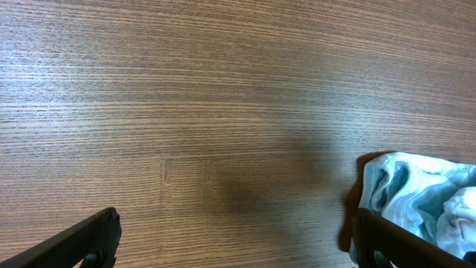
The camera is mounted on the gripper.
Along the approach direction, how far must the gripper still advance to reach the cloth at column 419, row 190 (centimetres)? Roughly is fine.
That'd be 12 centimetres.

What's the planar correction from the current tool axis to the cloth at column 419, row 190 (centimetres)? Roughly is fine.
It's 18 centimetres right and 9 centimetres down in the gripper's frame.

